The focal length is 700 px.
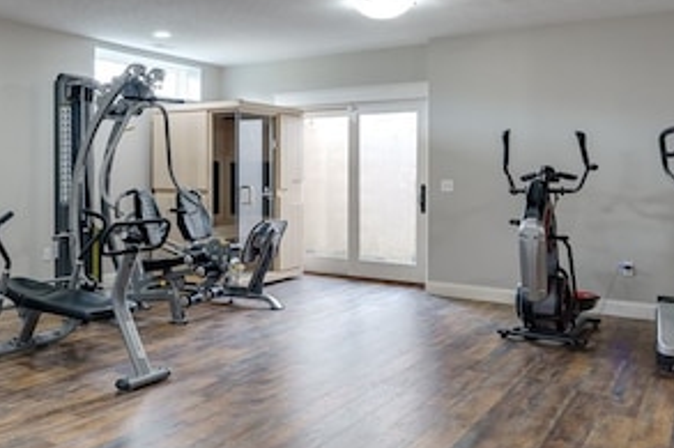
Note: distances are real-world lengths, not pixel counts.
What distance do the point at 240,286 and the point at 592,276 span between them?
3.27 meters

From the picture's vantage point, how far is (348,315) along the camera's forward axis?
20.4 feet

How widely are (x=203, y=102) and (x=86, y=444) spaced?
5.56 m

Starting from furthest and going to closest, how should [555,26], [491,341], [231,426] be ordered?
[555,26] → [491,341] → [231,426]

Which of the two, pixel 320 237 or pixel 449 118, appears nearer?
pixel 449 118

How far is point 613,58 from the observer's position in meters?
6.50

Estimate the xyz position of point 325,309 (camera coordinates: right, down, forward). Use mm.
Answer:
(-142, 768, 6506)

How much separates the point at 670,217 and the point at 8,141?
582 centimetres

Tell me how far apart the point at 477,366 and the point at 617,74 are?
127 inches

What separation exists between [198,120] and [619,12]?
419 centimetres

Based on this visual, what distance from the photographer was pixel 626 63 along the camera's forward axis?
6452 millimetres

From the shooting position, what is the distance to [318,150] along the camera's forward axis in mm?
8589

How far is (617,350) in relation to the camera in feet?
17.7

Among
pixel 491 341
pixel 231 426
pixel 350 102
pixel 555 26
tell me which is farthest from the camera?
pixel 350 102

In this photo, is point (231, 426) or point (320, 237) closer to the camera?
point (231, 426)

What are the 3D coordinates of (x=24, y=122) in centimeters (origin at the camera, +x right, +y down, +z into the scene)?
(-295, -95, 615)

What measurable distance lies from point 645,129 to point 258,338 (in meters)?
3.79

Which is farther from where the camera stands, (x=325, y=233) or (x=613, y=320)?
(x=325, y=233)

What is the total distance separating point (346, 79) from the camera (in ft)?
26.7

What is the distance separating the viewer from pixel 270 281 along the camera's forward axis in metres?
7.91

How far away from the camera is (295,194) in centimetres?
832

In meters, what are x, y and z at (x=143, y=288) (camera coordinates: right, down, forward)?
(-1.79, 0.59, 6.25)

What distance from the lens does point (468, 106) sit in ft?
23.4
